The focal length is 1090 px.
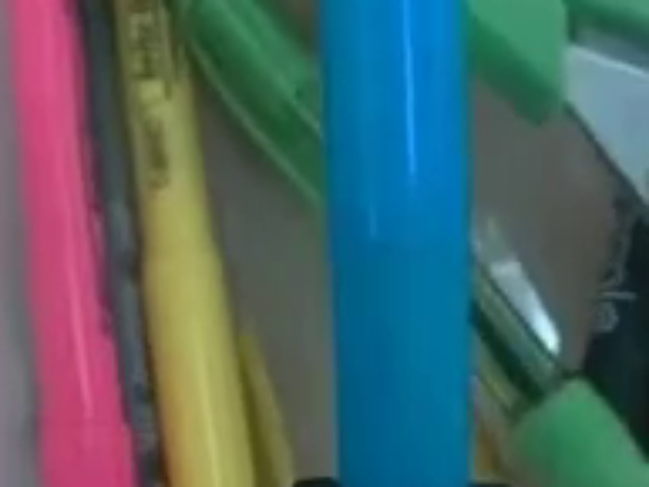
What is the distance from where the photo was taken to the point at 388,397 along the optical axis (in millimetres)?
97

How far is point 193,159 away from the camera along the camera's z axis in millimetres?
152

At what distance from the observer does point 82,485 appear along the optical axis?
0.427 ft

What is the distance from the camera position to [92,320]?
138mm

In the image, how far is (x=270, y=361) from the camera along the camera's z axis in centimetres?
15.2

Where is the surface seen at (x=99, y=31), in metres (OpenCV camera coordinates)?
(-0.031, -0.029, 0.154)

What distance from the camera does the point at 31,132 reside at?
0.140 metres

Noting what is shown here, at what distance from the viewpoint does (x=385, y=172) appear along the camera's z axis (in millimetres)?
97

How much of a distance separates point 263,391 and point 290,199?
2.9 cm

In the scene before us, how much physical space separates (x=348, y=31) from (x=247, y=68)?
0.052 meters

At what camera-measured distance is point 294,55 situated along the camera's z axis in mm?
149

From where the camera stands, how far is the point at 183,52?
156 millimetres

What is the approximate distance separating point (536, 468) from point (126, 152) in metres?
0.069

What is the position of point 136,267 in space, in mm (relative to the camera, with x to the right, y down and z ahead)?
(-25, 3, 147)

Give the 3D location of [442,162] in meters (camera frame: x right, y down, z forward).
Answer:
(0.010, -0.007, 0.098)
